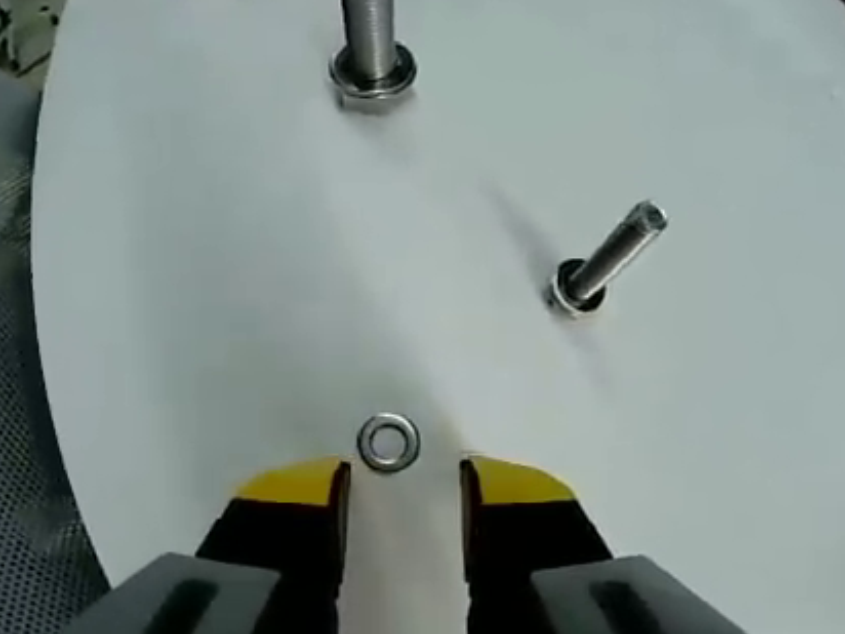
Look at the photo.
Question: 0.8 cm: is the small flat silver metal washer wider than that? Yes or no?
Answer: Yes.

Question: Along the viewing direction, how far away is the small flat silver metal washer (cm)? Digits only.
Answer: 12.8

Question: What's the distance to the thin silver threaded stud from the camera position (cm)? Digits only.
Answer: 11.2

